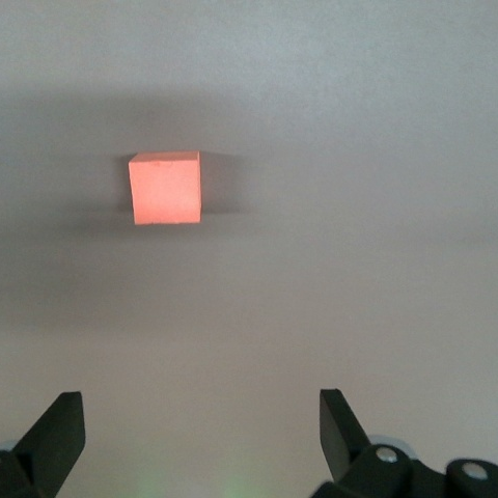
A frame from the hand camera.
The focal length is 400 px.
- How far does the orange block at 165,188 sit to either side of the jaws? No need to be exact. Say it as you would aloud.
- Left by five centimetres.
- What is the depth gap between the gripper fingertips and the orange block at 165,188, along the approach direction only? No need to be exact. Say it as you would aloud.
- Twenty-two centimetres.
